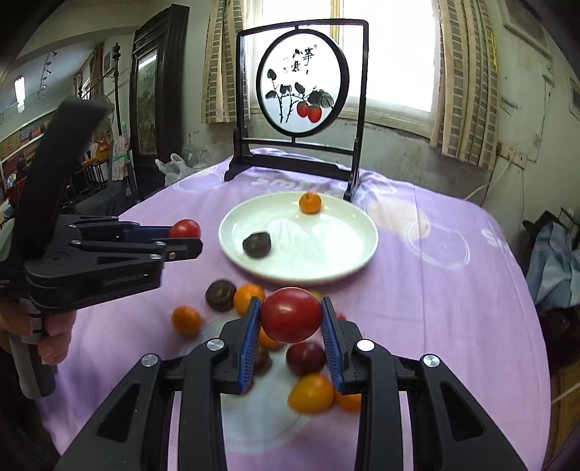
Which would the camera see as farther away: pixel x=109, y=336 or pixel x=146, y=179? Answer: pixel x=146, y=179
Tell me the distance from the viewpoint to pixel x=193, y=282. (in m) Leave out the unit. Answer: 0.294
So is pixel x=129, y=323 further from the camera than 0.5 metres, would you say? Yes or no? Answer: no
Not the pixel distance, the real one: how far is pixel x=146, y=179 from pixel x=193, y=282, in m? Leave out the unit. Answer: 1.788
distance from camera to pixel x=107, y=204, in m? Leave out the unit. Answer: 1.368
